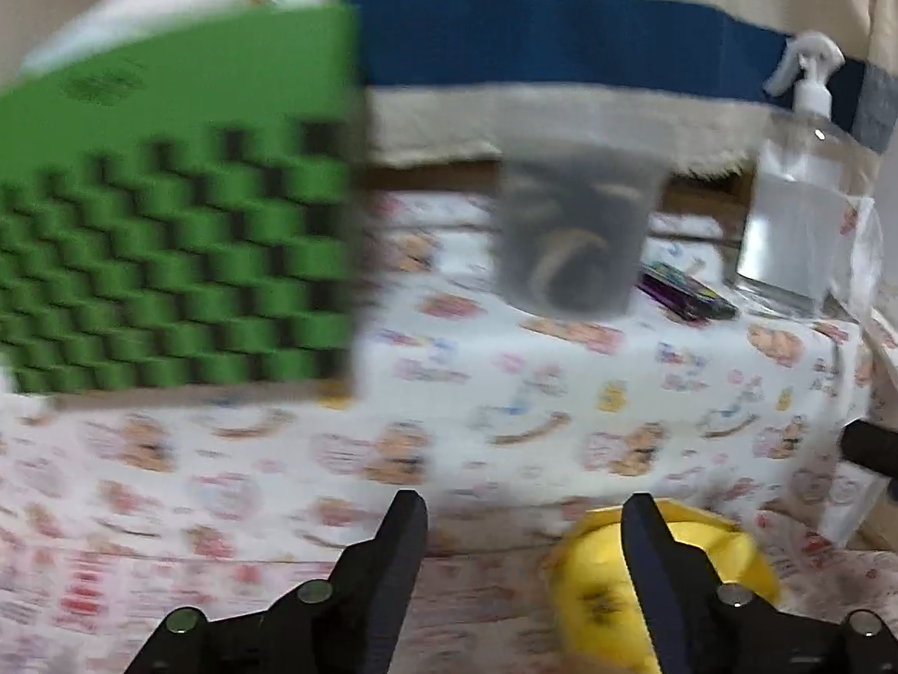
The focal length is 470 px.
### From the viewpoint of someone looking out from the camera, is the green checkered box at (162, 233) on their right or left?
left

### In a right-to-left scan of the image, is the spray bottle at (800, 202) met before or after the midpoint?
before

